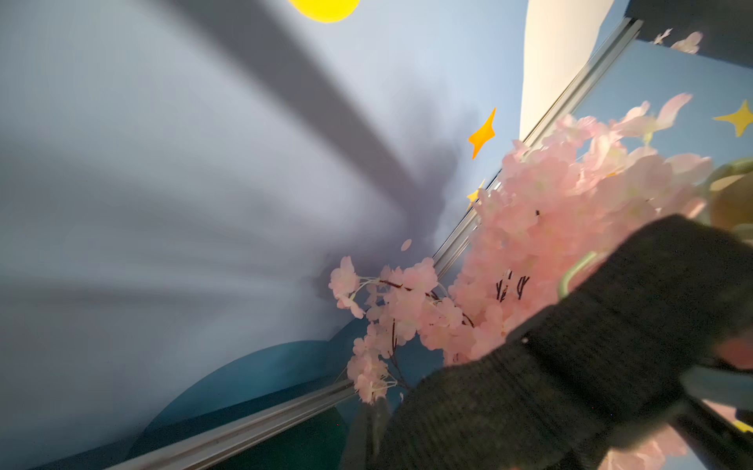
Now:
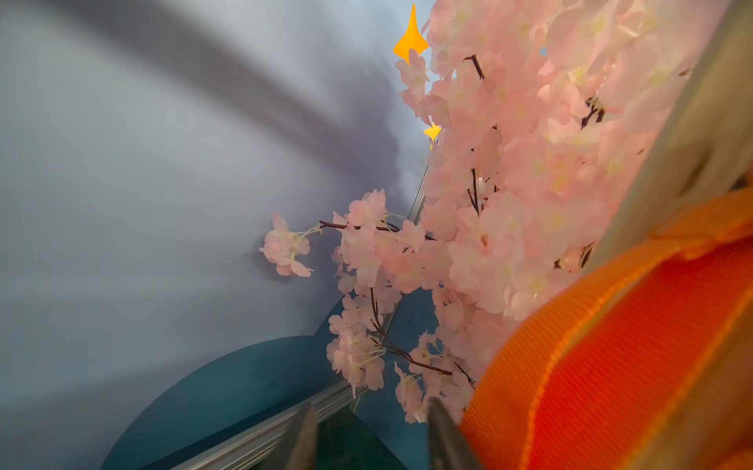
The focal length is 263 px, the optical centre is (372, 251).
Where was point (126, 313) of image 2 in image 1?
[221, 312]
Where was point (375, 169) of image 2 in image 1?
[422, 222]
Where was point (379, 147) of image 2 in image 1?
[430, 207]
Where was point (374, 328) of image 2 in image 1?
[387, 356]
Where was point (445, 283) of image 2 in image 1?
[463, 353]
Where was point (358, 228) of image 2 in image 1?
[408, 290]
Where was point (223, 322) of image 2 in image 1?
[274, 324]
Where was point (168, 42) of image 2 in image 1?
[326, 138]
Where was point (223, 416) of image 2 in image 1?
[245, 393]
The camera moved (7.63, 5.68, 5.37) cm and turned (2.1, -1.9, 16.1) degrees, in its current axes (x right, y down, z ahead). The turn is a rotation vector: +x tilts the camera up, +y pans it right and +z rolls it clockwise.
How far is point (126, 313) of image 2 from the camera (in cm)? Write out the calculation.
Same point in image 1: (221, 312)
Lens distortion: small
With the camera's turn undone = (221, 312) rotated by (-2.1, 1.9, -16.1) degrees = (254, 359)
Disparity in x = 254 - 126 = 128 px
Pixels from centre = 254 - 372 = -118 px
Depth = (focal length × move right - pixels from centre × move ahead) / disparity = (263 × 7.63 - (-118) × 5.37) / 128 = (2006.69 - (-633.66)) / 128 = 2640.35 / 128 = 20.6 cm
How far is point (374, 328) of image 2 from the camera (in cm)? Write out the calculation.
Same point in image 1: (387, 356)
Lens distortion: small
With the camera's turn undone = (387, 356) rotated by (-2.1, 1.9, -16.1) degrees = (426, 358)
Disparity in x = 426 - 374 = 52 px
Pixels from centre = 426 - 372 = 54 px
Depth = (focal length × move right - pixels from centre × move ahead) / disparity = (263 × 7.63 - 54 × 5.37) / 52 = (2006.69 - 289.98) / 52 = 1716.71 / 52 = 33.0 cm
